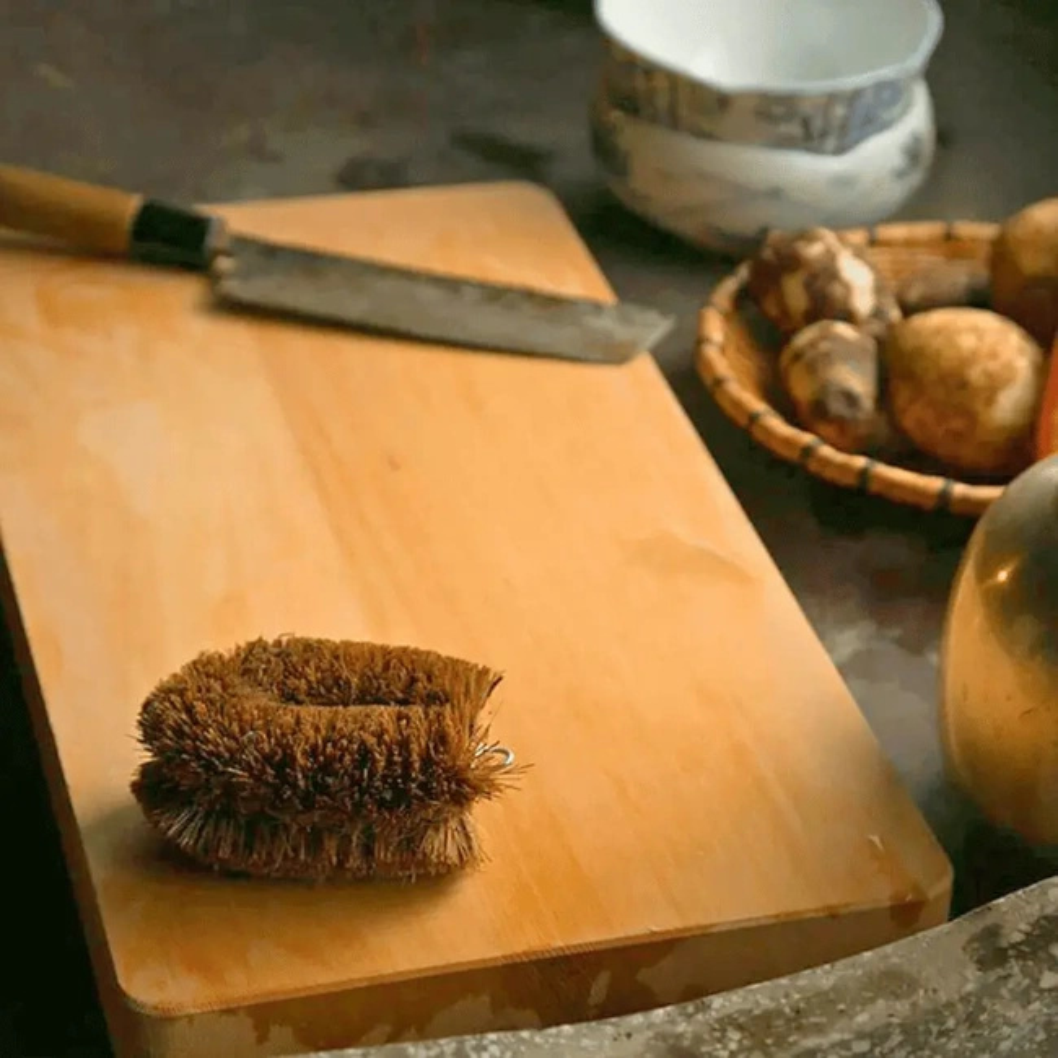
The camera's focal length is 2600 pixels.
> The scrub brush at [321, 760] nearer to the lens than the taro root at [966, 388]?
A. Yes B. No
A.
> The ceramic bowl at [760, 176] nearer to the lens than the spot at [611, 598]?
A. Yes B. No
B.
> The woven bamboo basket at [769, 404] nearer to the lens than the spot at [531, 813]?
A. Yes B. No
B.
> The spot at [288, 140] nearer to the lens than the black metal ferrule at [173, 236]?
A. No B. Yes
A.
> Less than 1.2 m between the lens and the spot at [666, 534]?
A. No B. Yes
B.
